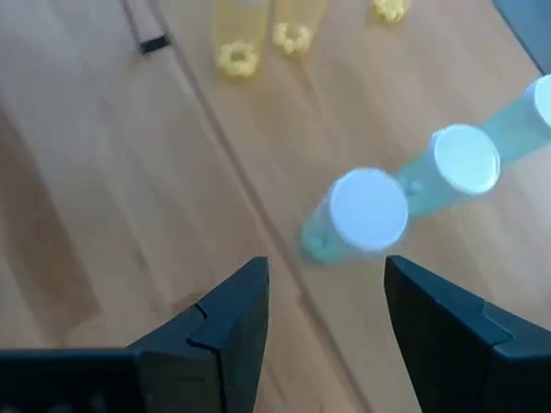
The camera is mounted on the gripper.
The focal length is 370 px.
Question: An arrow in the image starts at the white cap at pixel (465, 150) and ends at the small bottle at pixel (250, 22). Ignoring vertical movement, which way does it point, right or left? Answer in JSON.
Answer: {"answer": "left"}

Question: To slide the white cap at pixel (465, 150) until it touches the small bottle at pixel (250, 22), which way, right or left, must the white cap at pixel (465, 150) be pushed as seen in the image? Answer in JSON.
Answer: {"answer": "left"}

